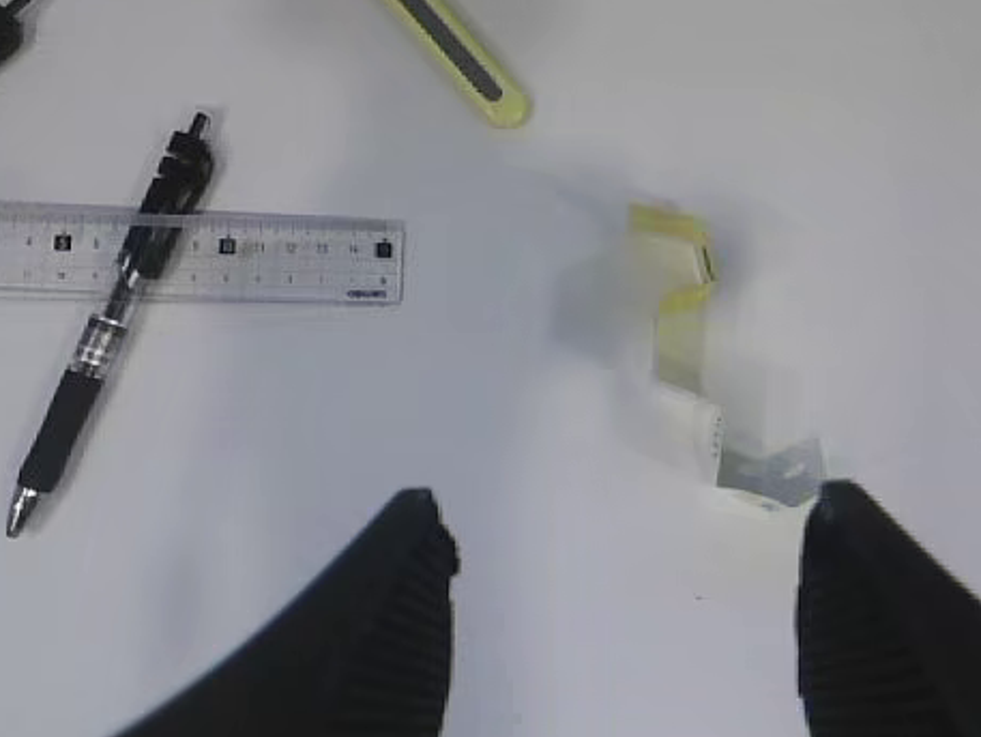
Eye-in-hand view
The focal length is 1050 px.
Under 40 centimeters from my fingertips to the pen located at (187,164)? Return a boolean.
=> true
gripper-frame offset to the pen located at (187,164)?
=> 13.9 centimeters left, 3.3 centimeters down, 24.4 centimeters forward
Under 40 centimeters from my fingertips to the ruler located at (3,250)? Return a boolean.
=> true
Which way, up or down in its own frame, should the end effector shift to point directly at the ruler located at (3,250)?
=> down
